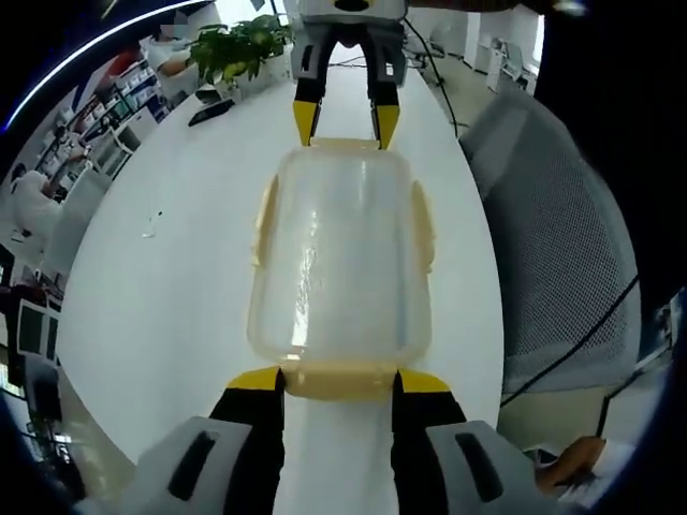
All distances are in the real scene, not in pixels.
need distance pixel (254, 222) to pixel (512, 355)
=> roughly 379 millimeters
Determine the additional camera distance of pixel (486, 320) over pixel (360, 182).
=> roughly 41 millimeters
What's the z-distance of pixel (254, 222) from the camera?
=> roughly 301 millimeters
Please identify which of pixel (512, 355) and pixel (202, 241) is nearest the camera.
=> pixel (512, 355)
Give the 3D distance separating pixel (360, 182) and pixel (506, 211).
=> roughly 275 millimeters
